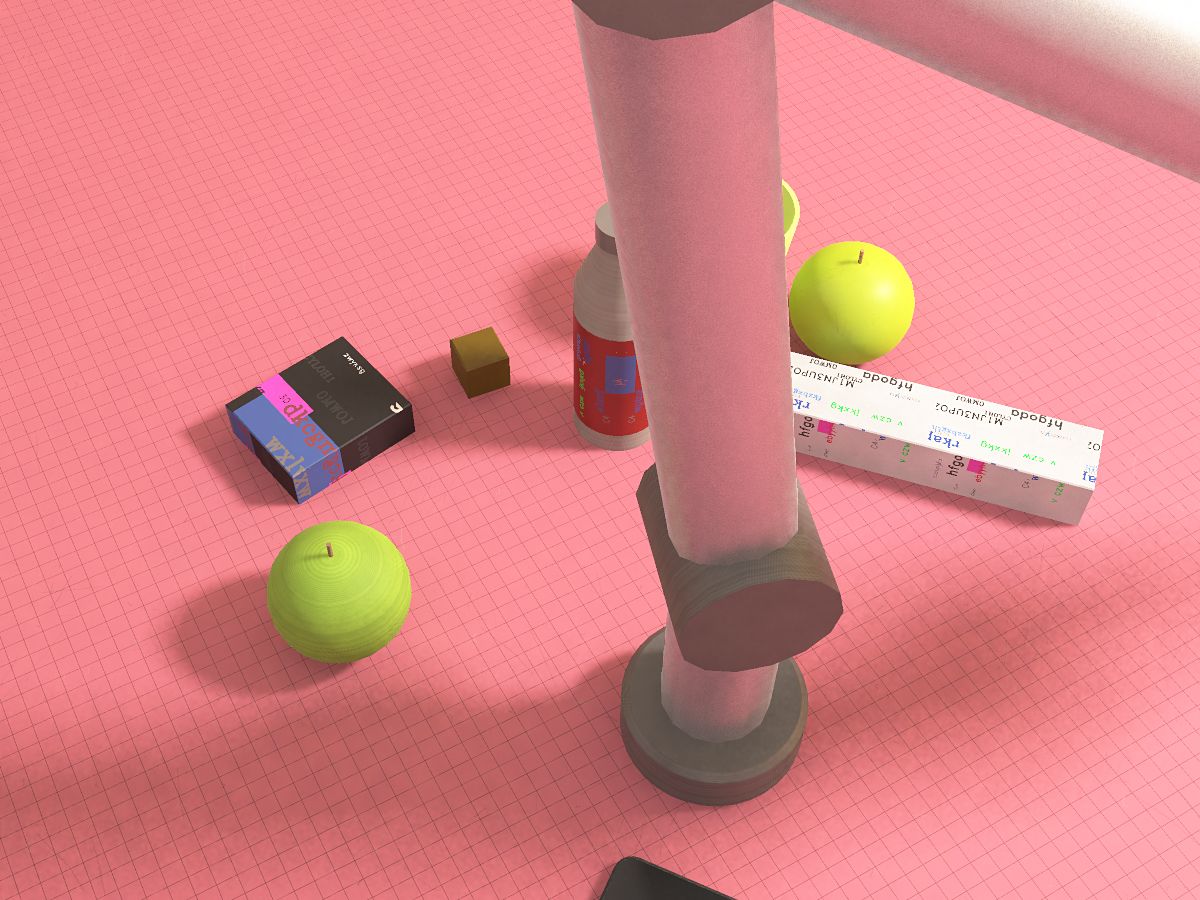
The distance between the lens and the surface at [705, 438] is 551mm.
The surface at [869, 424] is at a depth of 877mm.
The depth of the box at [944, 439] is 871mm.
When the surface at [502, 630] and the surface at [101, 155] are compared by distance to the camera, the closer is the surface at [502, 630].
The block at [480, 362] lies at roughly 913mm from the camera.
